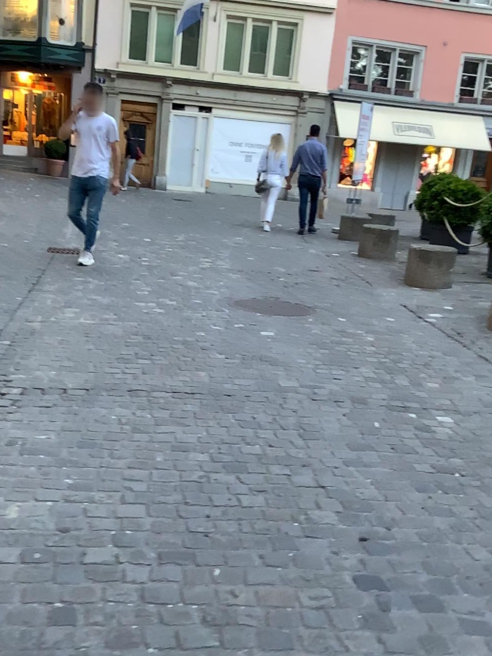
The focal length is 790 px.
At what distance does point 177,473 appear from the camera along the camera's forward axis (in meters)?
3.02

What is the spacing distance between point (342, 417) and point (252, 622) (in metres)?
1.89

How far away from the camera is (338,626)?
2.11 m

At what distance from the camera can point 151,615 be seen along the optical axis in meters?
2.07

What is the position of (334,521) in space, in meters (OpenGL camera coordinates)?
(0.31, -0.68, -2.74)

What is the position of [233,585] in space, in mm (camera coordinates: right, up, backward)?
(-35, -747, -2260)

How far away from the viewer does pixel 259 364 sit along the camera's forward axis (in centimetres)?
465

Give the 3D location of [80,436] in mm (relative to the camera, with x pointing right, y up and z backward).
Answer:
(-708, -462, -3326)

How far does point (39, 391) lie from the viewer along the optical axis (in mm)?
3857

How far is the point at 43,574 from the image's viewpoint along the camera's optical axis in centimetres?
221

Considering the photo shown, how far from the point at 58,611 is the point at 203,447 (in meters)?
1.33

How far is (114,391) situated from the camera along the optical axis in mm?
3953

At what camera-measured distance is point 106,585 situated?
86.3 inches

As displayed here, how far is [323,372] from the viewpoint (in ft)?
15.2
